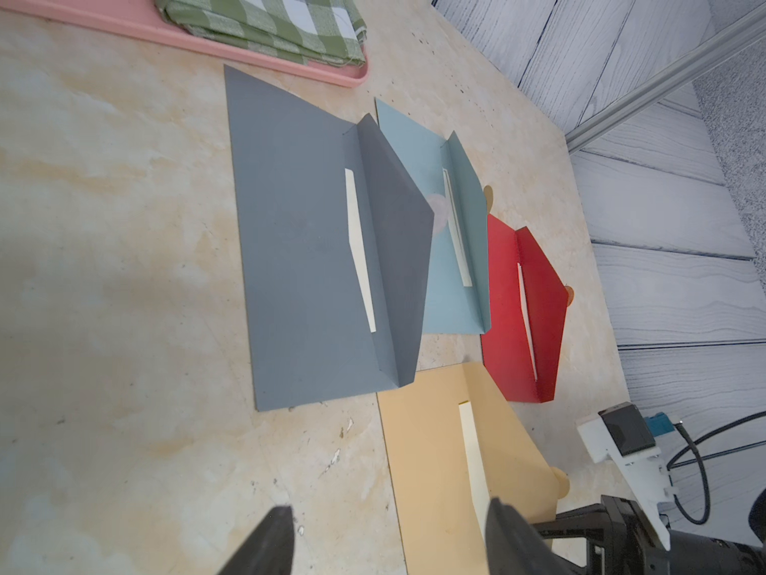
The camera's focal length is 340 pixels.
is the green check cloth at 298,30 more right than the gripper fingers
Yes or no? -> No
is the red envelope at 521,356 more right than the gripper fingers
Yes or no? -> Yes
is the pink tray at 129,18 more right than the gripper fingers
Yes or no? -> No
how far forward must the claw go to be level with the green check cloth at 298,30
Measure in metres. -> About 0.27 metres
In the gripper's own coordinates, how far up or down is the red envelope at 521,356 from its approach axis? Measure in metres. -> Down by 0.13 metres
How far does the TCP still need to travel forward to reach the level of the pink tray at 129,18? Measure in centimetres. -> About 18 centimetres
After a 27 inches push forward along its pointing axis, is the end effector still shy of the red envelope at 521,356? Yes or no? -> No
